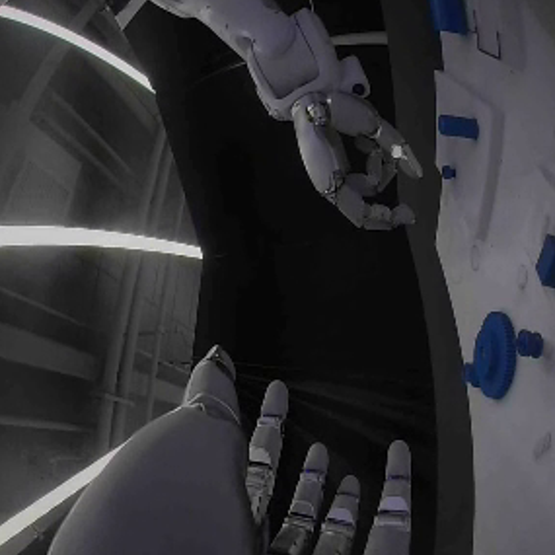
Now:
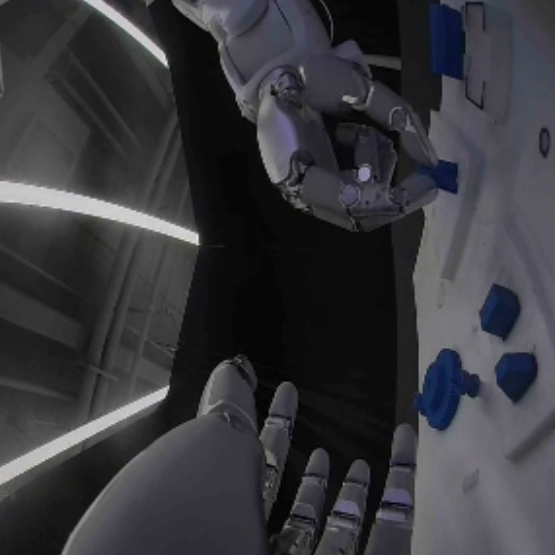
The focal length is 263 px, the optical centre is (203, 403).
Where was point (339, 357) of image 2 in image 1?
[358, 345]
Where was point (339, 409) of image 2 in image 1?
[364, 398]
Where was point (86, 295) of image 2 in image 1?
[95, 325]
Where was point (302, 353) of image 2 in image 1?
[320, 348]
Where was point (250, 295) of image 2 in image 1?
[260, 298]
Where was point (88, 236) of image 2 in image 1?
[91, 268]
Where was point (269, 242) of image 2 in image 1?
[273, 242]
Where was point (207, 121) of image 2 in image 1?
[197, 132]
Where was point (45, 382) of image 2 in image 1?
[63, 418]
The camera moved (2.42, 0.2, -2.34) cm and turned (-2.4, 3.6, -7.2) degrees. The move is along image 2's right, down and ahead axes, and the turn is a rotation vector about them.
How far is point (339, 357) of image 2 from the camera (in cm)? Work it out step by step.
Same point in image 1: (358, 345)
Lens distortion: too large to triangulate
Depth by eye ≈ 110.9 cm
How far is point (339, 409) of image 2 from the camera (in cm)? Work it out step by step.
Same point in image 1: (364, 398)
Lens distortion: too large to triangulate
Depth by eye ≈ 108.2 cm
